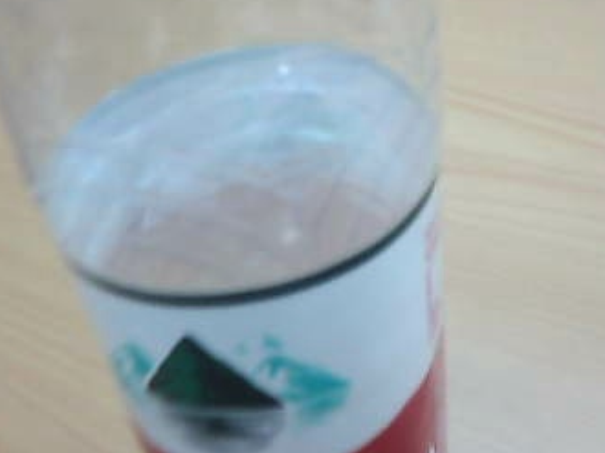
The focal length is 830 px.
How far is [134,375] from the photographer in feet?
0.405

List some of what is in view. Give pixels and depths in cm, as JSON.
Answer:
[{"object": "bottle", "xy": [266, 332], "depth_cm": 11.0}]

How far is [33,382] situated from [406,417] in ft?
0.563

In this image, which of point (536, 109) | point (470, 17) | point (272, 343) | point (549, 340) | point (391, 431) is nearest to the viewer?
point (272, 343)

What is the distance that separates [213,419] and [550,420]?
0.478 feet

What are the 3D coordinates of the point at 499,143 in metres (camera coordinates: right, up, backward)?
(0.080, 0.034, -0.338)

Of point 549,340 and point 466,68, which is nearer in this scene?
point 549,340

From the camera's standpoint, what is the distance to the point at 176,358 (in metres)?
0.114

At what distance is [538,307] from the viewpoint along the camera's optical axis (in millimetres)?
270

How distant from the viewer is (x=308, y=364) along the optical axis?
0.115m

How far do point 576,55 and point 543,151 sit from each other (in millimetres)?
75

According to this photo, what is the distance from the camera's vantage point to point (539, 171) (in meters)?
0.322

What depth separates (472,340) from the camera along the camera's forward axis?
0.863 feet

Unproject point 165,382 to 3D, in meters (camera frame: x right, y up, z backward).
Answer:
(-0.019, -0.022, -0.119)

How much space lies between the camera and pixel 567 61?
37.9cm

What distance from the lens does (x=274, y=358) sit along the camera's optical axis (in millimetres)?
113

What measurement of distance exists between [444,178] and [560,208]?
0.149 ft

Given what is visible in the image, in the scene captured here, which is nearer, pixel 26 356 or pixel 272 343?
pixel 272 343
